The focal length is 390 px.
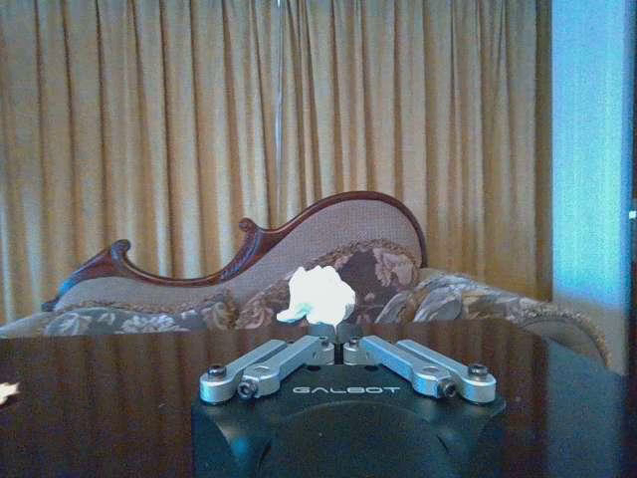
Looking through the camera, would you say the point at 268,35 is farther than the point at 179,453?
Yes

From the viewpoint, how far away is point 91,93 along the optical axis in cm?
216.2

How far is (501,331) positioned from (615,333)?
1.452 m

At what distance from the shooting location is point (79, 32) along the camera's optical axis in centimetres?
213.9

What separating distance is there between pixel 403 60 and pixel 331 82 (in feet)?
1.469

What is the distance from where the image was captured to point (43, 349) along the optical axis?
0.505 meters

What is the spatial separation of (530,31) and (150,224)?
8.320ft

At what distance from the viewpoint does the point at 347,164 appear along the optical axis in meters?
2.311

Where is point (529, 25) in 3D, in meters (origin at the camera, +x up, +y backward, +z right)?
(1.304, -2.335, 1.295)

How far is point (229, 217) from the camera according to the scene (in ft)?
7.386

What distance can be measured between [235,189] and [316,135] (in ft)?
1.851

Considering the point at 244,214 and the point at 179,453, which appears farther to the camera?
the point at 244,214

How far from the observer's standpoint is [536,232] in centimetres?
236.3

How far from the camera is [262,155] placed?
2.220 m

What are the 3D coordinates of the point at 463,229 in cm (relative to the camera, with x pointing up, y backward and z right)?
(7.1, -239.8, 91.6)

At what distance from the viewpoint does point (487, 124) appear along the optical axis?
234.5 centimetres
